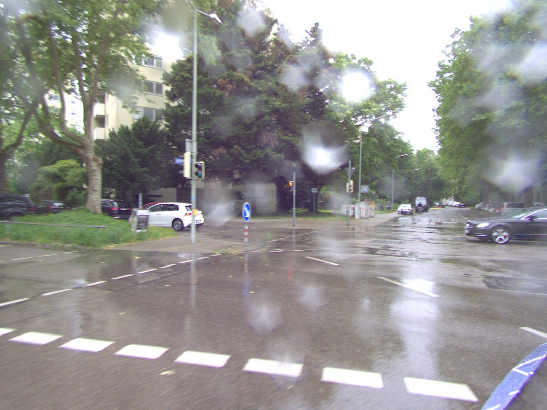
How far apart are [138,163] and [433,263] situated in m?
25.8

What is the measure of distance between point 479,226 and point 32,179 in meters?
55.8

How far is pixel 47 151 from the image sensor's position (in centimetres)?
4839

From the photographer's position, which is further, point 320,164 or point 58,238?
point 320,164

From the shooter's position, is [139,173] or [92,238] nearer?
[92,238]

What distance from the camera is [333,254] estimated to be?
10095 millimetres

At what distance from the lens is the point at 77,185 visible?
34916mm

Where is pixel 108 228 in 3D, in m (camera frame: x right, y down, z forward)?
(-5.97, 0.82, 11.94)

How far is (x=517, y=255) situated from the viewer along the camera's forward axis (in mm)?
9871

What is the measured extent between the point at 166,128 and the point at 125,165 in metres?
4.56

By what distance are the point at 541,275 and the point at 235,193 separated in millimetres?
29602

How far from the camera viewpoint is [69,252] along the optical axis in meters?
9.83

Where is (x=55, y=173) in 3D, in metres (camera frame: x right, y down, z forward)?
(-30.86, -4.38, 46.12)

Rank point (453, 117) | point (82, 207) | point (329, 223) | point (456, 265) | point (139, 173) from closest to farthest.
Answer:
point (456, 265)
point (82, 207)
point (329, 223)
point (139, 173)
point (453, 117)

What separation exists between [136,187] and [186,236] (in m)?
16.1

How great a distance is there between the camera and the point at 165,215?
17.5 metres

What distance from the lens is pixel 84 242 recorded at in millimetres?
11105

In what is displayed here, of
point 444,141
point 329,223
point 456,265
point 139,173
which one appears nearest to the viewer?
point 456,265

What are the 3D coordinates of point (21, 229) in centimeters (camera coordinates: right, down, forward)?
(-916, 86, 1177)

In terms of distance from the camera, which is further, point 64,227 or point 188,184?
point 188,184

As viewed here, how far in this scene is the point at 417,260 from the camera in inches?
353

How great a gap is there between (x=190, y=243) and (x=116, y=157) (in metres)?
18.2

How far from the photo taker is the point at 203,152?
103 feet
